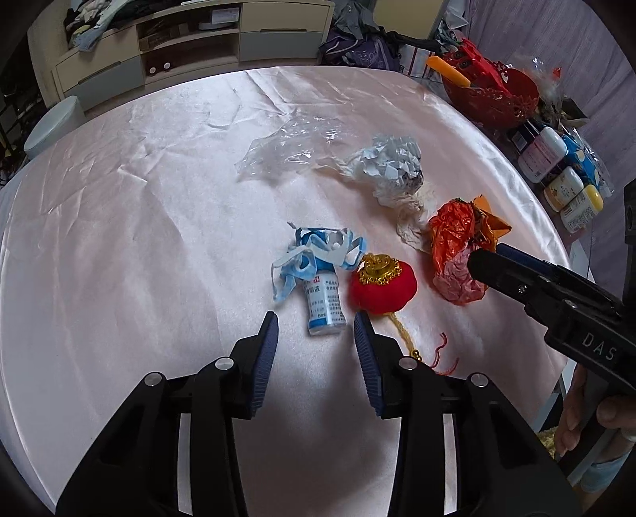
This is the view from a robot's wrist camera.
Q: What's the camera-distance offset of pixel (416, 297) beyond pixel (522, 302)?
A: 0.06 m
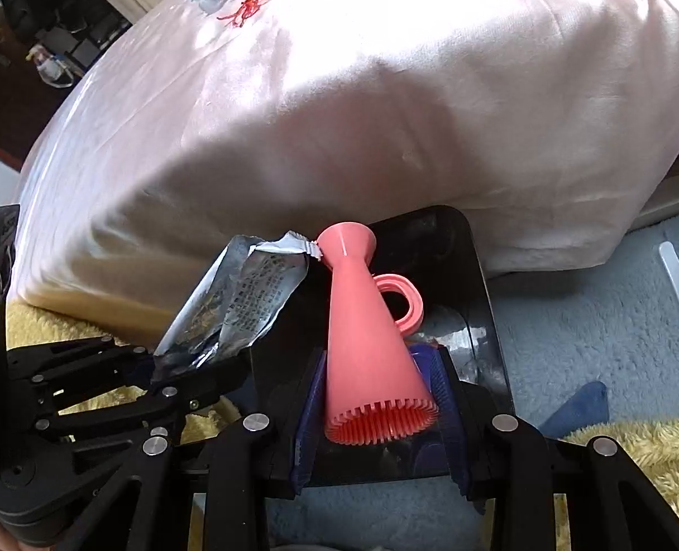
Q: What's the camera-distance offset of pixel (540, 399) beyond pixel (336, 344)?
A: 0.25 m
